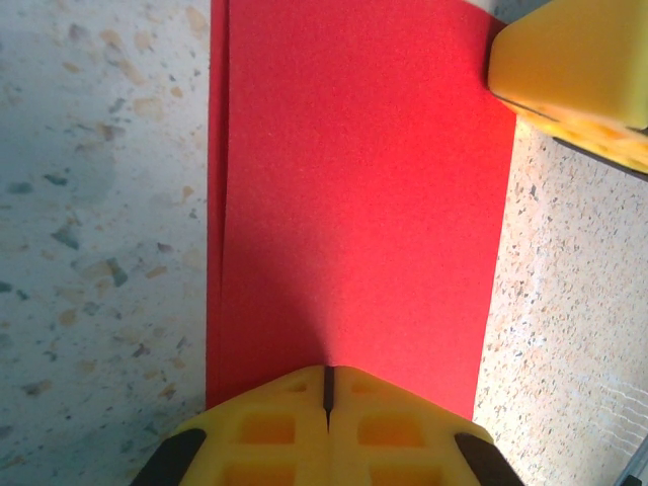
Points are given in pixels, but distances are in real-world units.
Operator: Measure the straight-line distance from the spot at pixel <528, 191> to the spot at pixel <625, 134>.
Robot: 5 cm
Operator: From the camera, how far is the spot at pixel <192, 74>?
a: 2 cm
b: 3 cm
c: 1 cm
d: 6 cm
Robot: d
Operator: Estimate the distance between the camera and the spot at pixel <164, 326>.
a: 3 cm
b: 7 cm
Robot: b
